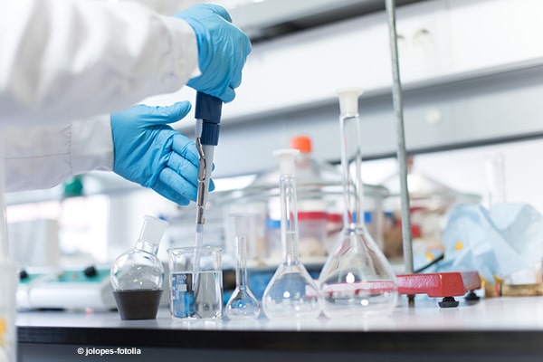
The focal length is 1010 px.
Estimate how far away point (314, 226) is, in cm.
152.9
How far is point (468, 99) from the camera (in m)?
1.541
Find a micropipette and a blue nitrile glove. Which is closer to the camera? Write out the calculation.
Micropipette: at (205, 155), depth ≈ 109.4 cm
Blue nitrile glove: at (156, 151), depth ≈ 121.3 cm
Depths: 109.4 < 121.3
Closer: micropipette
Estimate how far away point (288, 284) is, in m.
0.991
